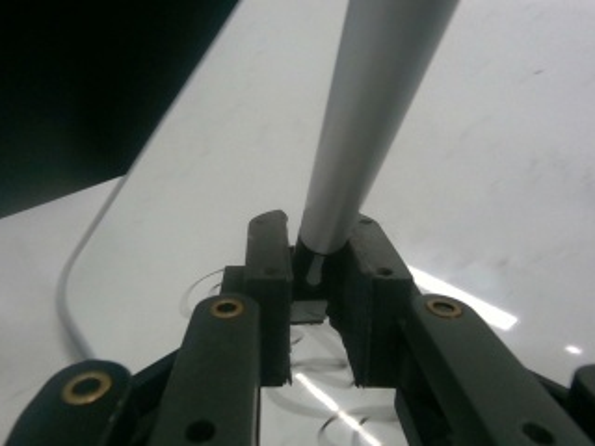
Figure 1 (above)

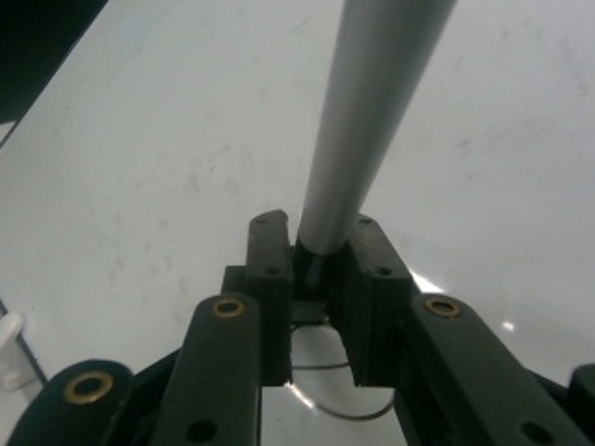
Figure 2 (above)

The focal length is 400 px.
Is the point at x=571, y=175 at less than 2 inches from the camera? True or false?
False.
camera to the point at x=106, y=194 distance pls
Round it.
About 7 inches.
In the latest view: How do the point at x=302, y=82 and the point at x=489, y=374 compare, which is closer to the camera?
The point at x=489, y=374.
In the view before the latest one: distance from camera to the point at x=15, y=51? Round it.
About 15 inches.
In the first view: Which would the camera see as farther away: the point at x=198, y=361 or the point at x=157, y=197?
The point at x=157, y=197.
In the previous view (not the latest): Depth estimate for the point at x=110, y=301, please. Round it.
About 9 inches.
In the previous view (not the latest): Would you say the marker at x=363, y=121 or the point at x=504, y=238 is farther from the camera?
The point at x=504, y=238.
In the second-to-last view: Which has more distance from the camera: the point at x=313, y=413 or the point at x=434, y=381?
The point at x=313, y=413.
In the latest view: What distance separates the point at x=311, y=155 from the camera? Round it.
About 6 inches.
